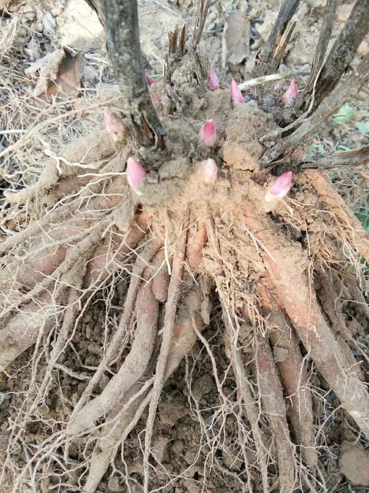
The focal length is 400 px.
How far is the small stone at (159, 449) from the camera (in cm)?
38.9
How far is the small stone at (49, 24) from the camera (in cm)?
56.0
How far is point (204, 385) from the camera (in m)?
0.409
